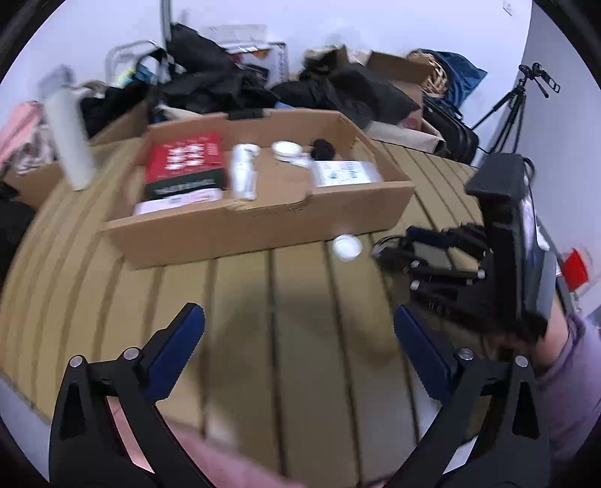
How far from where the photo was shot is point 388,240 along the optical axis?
25.5 centimetres

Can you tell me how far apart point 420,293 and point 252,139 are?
0.326m

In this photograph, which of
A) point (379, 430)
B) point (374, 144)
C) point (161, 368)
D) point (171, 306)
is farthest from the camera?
point (374, 144)

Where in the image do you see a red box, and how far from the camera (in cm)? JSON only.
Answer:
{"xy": [184, 158], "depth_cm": 26.8}

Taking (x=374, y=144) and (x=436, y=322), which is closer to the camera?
(x=436, y=322)

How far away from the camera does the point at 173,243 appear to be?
0.616 ft

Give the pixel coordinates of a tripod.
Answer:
[511, 109]

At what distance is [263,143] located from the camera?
357 millimetres

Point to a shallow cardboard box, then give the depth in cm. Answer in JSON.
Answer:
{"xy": [263, 222], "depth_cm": 20.7}

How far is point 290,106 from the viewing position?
624 millimetres

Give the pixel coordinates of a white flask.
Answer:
(70, 143)

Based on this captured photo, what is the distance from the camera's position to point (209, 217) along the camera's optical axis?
0.587ft

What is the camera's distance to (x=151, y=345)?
68mm

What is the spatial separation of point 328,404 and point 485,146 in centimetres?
136.7

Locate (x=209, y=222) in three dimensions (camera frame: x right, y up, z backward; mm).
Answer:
(-75, 15, -183)

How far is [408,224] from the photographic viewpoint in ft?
0.956

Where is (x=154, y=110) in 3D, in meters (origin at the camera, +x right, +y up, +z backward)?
(-0.367, 0.328, -0.437)

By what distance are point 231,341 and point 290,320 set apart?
55mm

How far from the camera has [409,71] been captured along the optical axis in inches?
17.58

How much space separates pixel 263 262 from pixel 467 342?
24.2 cm

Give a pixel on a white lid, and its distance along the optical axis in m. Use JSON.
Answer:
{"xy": [348, 246], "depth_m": 0.240}

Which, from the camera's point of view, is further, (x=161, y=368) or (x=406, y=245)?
(x=406, y=245)
